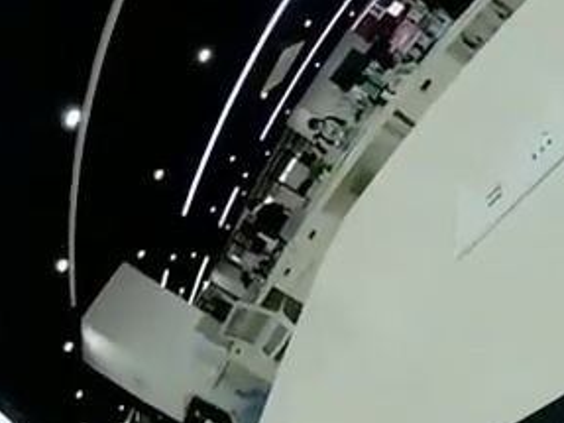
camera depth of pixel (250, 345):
324.0 centimetres
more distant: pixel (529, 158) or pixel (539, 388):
pixel (529, 158)
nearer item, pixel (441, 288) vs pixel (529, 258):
pixel (529, 258)
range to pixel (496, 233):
19.7 centimetres
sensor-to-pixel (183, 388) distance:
398.7 centimetres
